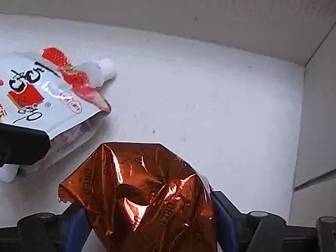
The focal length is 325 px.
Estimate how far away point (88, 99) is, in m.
0.190
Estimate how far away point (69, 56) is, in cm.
24.1
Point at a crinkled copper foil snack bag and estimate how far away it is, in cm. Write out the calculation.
Location: (150, 205)
Opposite edges: (106, 249), (194, 170)
Size in the image = sqrt((194 - 106)^2 + (249 - 170)^2) = 118 px
True size ≈ 5.0 cm
Distance = focal length * true size / size in the image = 325 * 5.0 / 118 = 13.8 cm
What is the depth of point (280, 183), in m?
0.206
